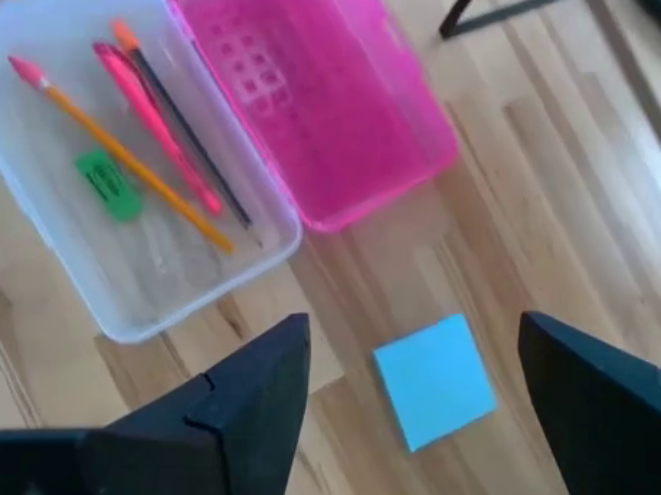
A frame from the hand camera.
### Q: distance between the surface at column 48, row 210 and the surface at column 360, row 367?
0.233 m

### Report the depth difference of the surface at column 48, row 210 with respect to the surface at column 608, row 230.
-0.079 m

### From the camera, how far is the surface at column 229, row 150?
0.337 m

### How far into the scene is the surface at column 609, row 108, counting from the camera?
0.417 m

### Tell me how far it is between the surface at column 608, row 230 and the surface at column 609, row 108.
0.120 m

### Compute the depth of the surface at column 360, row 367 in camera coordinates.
0.337 m

